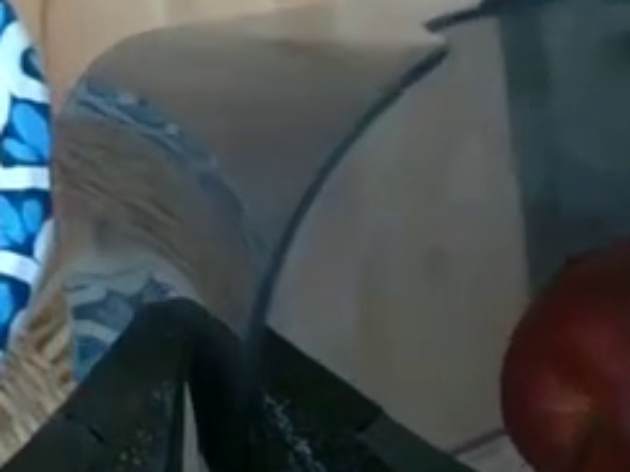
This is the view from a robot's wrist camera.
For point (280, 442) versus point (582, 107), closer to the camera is point (280, 442).
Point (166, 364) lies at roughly three inches from the camera.
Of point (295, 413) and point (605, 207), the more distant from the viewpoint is point (605, 207).
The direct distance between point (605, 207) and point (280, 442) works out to five inches.
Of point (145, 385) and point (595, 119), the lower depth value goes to point (145, 385).
